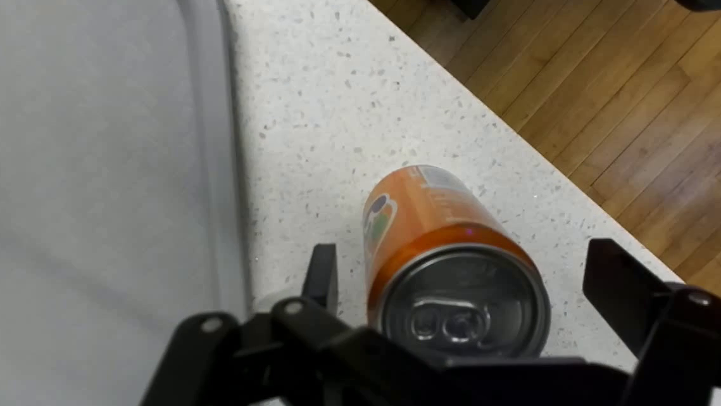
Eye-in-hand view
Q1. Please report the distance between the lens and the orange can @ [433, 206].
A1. Roughly 0.159 metres from the viewpoint.

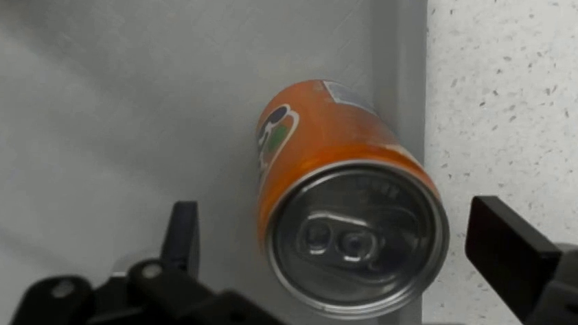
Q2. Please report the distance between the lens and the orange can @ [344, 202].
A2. Roughly 0.147 metres from the viewpoint.

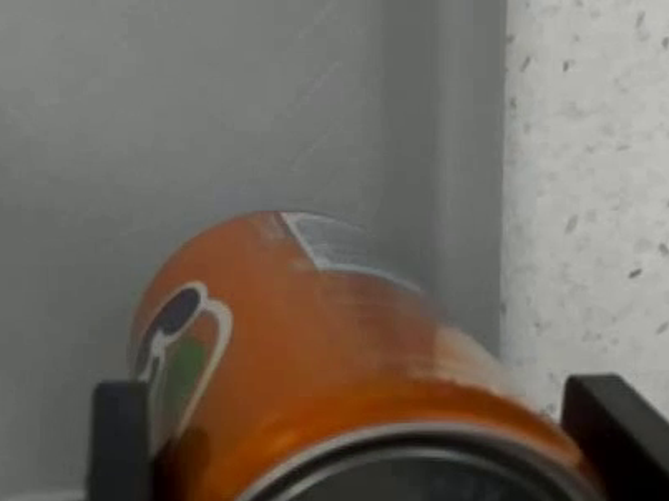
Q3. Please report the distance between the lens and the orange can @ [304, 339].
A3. Roughly 0.157 metres from the viewpoint.

